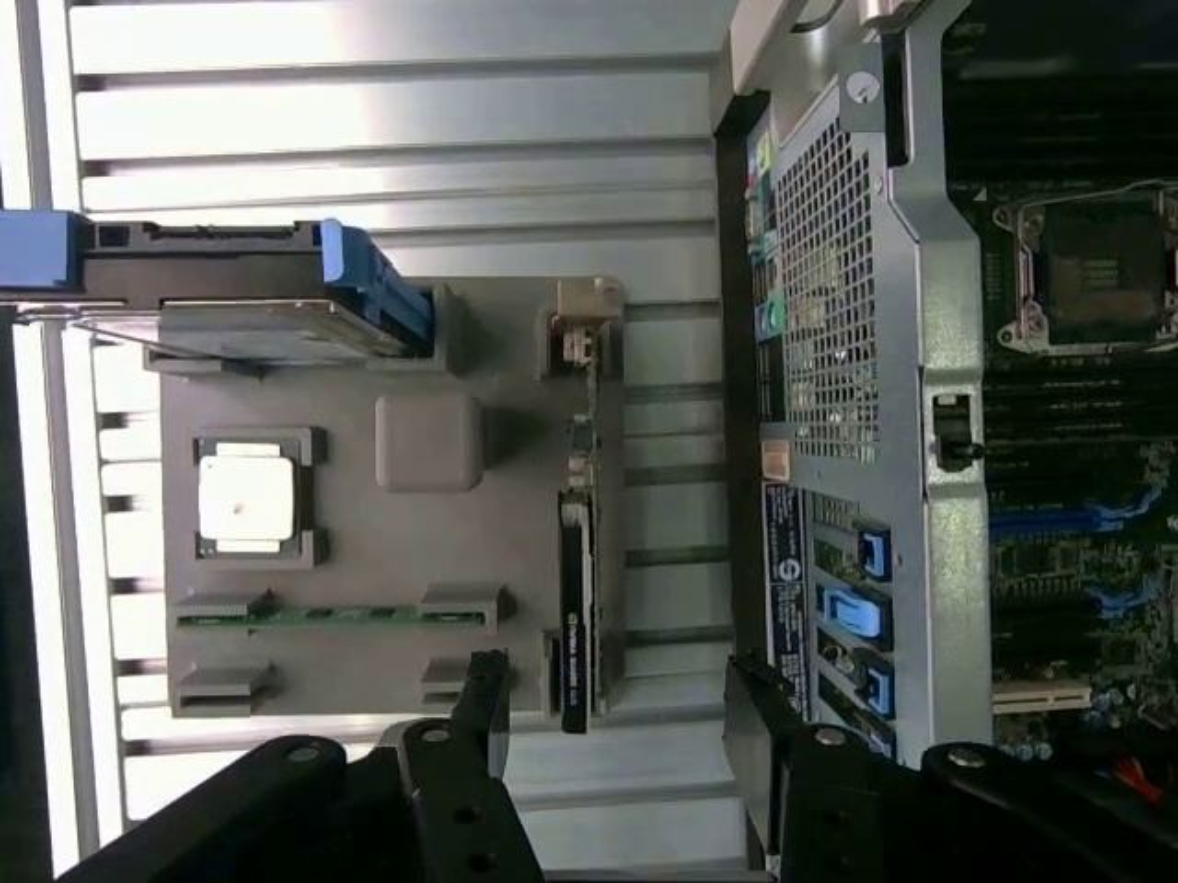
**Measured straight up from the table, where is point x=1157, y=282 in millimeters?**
23 millimeters

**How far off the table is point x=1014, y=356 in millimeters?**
22 millimeters

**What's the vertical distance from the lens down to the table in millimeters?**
354 millimeters

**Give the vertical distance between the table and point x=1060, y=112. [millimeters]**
23 millimeters

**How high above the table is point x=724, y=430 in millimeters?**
16 millimeters

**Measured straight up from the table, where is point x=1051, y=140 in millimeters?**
23 millimeters

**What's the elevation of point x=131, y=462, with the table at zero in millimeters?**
0 millimeters

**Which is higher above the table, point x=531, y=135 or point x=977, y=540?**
Point x=977, y=540

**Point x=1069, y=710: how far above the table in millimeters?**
25 millimeters

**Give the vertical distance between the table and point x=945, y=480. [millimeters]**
170 millimeters

